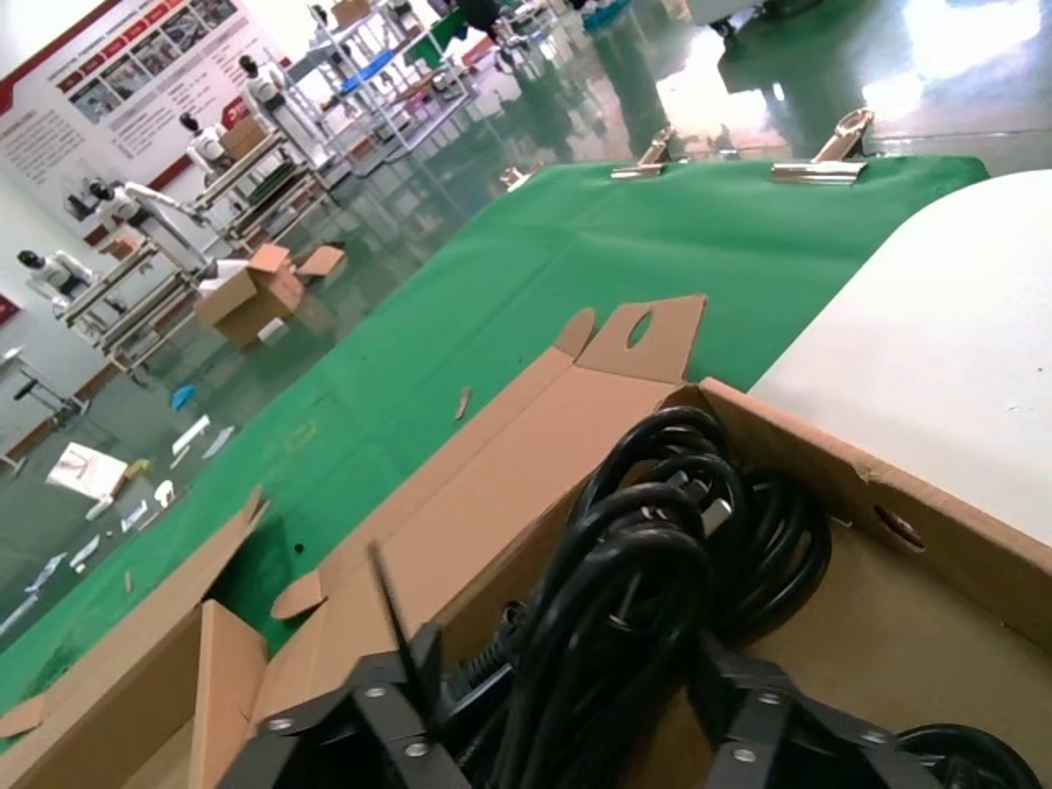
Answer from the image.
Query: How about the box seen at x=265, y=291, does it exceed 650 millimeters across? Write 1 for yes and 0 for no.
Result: 0
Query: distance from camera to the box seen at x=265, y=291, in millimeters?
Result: Looks like 4054 millimeters.
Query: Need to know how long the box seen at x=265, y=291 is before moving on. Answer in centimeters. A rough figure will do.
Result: Somewhere around 60 centimeters.
